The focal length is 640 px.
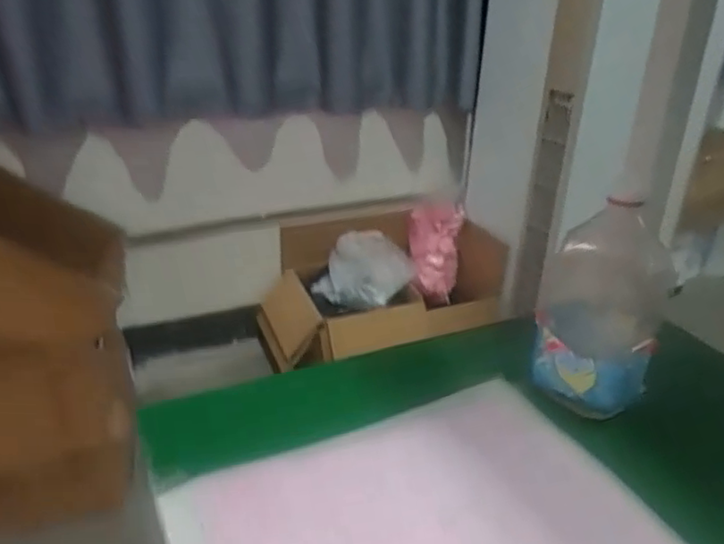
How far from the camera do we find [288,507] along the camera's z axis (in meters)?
0.48

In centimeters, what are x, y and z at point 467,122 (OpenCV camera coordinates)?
(31.8, -45.0, 191.7)

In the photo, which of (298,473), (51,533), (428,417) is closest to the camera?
(298,473)

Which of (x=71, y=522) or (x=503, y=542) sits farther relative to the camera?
(x=71, y=522)

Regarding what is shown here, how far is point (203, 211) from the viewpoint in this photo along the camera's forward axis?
1.81m

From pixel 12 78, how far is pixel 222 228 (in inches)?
25.30

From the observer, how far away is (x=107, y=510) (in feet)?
4.49

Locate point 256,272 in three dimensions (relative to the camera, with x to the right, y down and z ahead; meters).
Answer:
(-0.320, 0.001, 1.941)

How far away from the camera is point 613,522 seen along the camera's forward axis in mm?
450

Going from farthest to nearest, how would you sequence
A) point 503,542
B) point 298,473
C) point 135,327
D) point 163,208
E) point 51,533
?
point 135,327, point 163,208, point 51,533, point 298,473, point 503,542

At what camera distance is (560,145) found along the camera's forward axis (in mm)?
1709

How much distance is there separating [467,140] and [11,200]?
4.128ft

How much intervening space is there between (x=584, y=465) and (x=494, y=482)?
74 mm

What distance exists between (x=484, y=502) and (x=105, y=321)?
40.35 inches

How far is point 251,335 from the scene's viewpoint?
2.00 meters

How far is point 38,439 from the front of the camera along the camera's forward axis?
1.34 meters

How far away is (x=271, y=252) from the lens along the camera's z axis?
1.92 metres

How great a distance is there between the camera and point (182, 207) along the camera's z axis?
5.858 ft

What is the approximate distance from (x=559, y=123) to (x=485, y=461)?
134.5 centimetres

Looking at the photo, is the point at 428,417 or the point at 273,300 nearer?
the point at 428,417

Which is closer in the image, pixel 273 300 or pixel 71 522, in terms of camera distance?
pixel 71 522

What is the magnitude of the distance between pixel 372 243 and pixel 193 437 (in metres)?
1.38

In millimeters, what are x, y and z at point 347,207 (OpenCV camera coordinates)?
(-46, -203, 1996)
